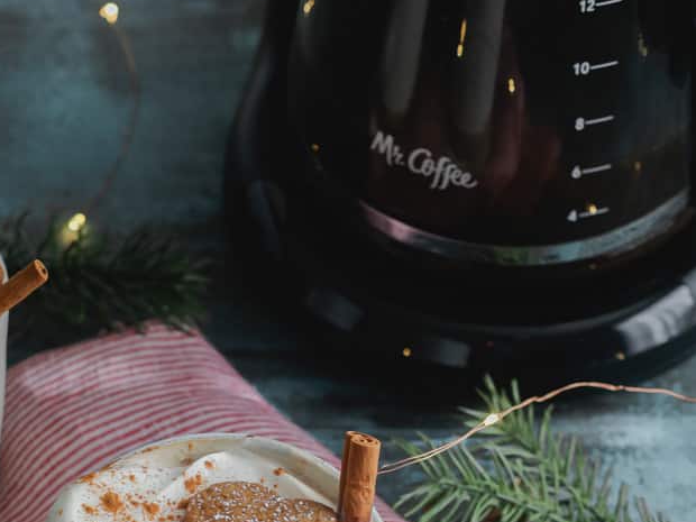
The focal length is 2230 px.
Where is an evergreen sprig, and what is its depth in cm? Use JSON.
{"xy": [102, 278], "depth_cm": 77.6}
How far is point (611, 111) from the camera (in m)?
0.671
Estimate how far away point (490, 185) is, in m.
0.688
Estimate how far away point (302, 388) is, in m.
0.786
